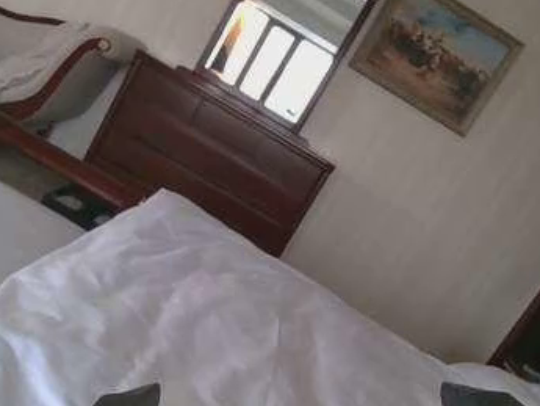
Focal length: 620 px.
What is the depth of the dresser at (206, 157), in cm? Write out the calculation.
True size: about 112.4 cm
Opposite edges: (114, 102), (303, 216)
Size in the image = sqrt((303 - 114)^2 + (216 - 102)^2) = 221 px
Depth = focal length * true size / size in the image = 620 * 112.4 / 221 = 315.3 cm
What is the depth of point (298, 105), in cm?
352.7
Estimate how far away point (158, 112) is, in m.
3.130
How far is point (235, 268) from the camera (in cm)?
144.8
